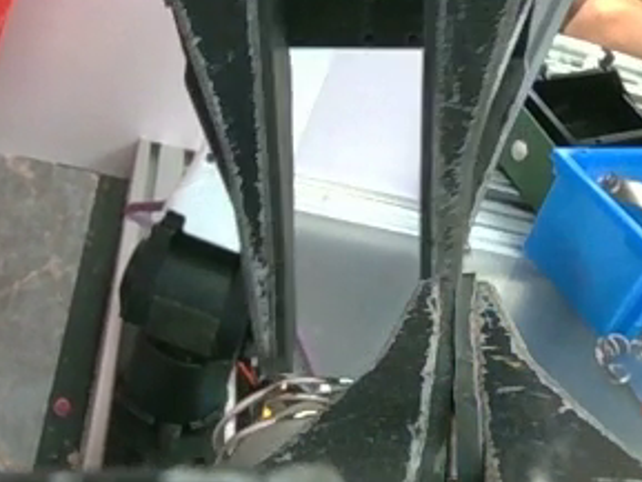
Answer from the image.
Pick the nearer of the surface at <87, 243> and the surface at <221, 316>.
Answer:
the surface at <221, 316>
Pick the nearer of the surface at <201, 209> and the surface at <418, 25>.
Answer:
the surface at <418, 25>
Pick the nearer of the surface at <321, 349> and the surface at <352, 209>.
Answer:
the surface at <321, 349>
How far is it from the surface at <201, 209> over to the surface at <321, 349> (millimetres)?
Answer:
223 millimeters
Camera-to-surface at <129, 196> range (millimetres)?
Answer:
812 millimeters
